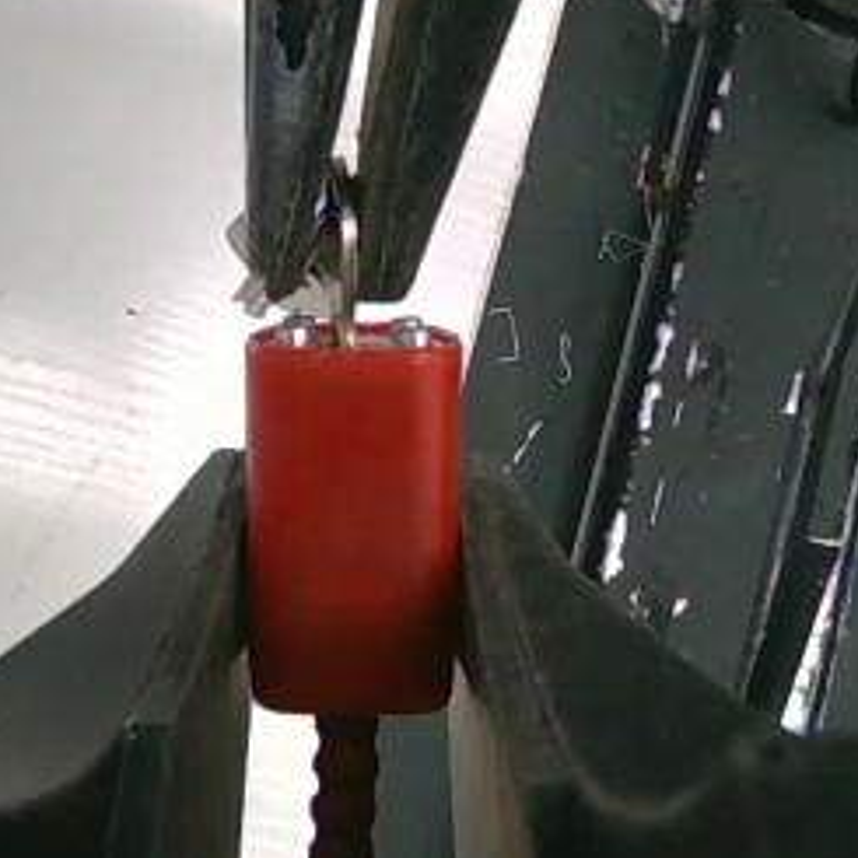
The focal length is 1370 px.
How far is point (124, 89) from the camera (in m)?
0.311
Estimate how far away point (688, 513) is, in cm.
32.7
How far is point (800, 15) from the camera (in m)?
0.351
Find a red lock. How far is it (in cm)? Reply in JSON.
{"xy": [355, 414], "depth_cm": 11.0}
